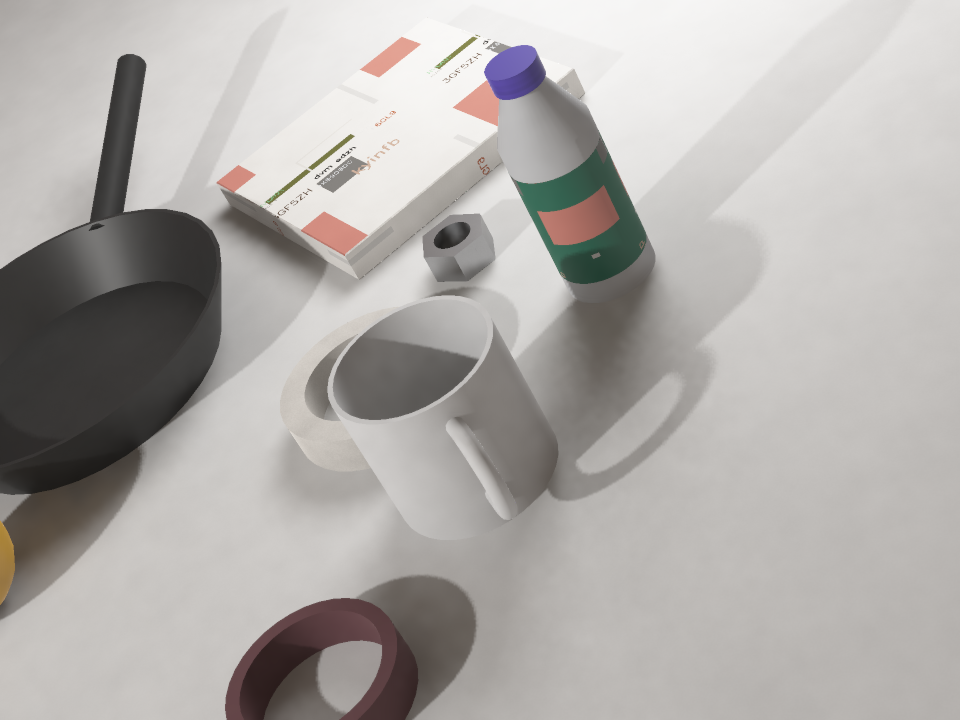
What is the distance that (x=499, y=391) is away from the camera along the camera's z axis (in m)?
0.916

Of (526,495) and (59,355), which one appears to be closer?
(526,495)

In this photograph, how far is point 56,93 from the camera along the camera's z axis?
61.55 inches

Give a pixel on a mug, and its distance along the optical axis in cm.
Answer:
(451, 432), 89.3 cm

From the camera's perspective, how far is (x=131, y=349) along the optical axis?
1208mm

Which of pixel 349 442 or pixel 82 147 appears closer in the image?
pixel 349 442

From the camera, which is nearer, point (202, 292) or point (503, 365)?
point (503, 365)

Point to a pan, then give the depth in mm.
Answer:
(104,323), 1246 mm

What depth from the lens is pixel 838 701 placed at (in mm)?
780

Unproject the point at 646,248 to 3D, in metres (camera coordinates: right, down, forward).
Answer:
(0.093, -0.063, 1.044)

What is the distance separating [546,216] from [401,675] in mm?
275

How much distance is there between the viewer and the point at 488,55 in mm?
1261

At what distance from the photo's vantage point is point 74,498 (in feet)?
3.669

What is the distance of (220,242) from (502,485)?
44.9 cm

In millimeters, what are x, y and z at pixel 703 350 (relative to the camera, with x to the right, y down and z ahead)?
(118, -5, 980)

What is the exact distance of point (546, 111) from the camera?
0.978 metres

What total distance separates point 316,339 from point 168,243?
0.541 ft

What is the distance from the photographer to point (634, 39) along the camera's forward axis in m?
1.241

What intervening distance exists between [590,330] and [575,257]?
0.041 meters
